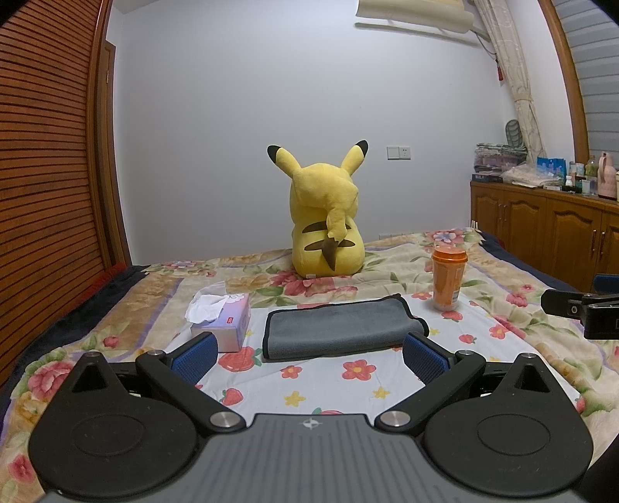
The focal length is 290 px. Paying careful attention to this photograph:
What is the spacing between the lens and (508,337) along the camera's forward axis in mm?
451

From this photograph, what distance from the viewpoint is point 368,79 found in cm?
161.9

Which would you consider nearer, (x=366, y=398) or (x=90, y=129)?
(x=366, y=398)

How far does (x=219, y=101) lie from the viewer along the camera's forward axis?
1.579 metres

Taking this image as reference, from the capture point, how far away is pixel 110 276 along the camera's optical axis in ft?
2.663

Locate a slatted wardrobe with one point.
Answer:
[47,155]

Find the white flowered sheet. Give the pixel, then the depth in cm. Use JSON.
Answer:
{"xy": [329, 387], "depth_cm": 40.4}

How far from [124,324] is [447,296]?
0.771m

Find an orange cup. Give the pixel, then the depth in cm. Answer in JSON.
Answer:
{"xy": [447, 279], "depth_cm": 56.9}

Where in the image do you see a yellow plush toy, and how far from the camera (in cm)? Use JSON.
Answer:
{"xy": [327, 228], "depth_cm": 85.3}

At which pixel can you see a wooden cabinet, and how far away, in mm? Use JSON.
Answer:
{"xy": [542, 228], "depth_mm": 1204}

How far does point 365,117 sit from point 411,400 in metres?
1.964

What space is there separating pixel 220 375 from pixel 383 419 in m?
0.439

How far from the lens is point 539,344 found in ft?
1.358

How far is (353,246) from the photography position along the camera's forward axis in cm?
89.2

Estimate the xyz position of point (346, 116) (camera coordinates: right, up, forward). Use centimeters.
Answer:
(21.7, 99.3, 169.6)

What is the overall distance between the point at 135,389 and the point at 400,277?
0.837 meters

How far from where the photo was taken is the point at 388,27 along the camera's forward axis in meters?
1.483

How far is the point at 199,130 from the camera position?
5.337 feet

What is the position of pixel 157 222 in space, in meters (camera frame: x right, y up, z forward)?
(-1.090, 0.320, 1.787)

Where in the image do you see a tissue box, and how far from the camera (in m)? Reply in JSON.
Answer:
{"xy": [224, 323], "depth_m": 0.498}

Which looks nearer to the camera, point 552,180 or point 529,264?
point 552,180
